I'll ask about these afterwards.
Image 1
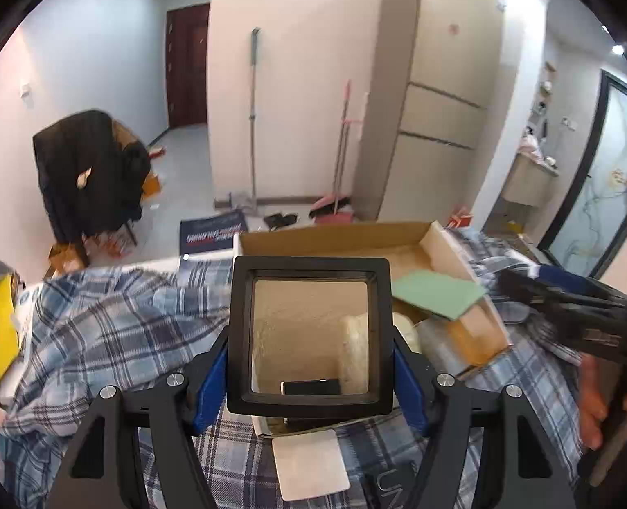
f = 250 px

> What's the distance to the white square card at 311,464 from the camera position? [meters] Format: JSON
{"value_m": 0.120}
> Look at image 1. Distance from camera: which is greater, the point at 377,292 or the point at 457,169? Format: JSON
{"value": "point at 457,169"}
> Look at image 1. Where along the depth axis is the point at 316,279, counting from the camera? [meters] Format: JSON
{"value_m": 0.111}
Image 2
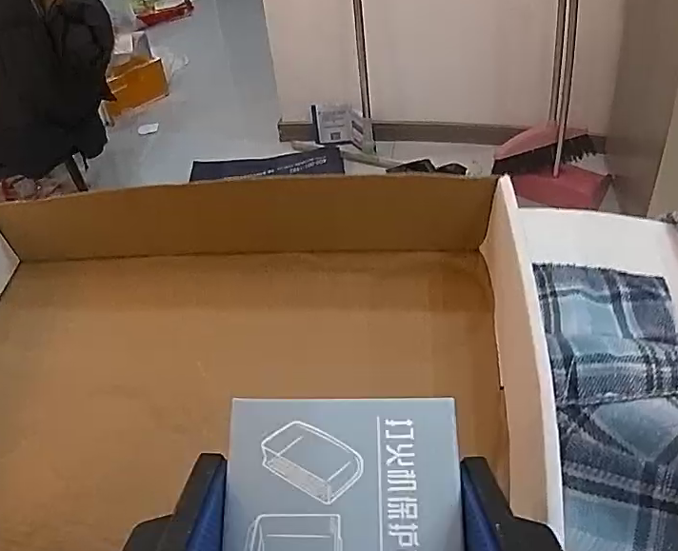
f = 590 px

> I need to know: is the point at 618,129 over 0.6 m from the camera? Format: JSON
{"value": true}
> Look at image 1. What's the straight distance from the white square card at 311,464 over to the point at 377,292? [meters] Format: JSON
{"value_m": 0.123}
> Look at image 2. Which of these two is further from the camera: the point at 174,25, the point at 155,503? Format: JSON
{"value": "point at 174,25"}
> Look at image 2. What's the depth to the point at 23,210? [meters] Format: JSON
{"value_m": 0.240}
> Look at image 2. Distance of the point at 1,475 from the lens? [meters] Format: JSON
{"value_m": 0.187}
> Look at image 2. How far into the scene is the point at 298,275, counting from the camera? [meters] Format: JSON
{"value_m": 0.238}
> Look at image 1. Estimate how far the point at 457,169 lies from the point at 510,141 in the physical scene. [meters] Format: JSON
{"value_m": 0.540}
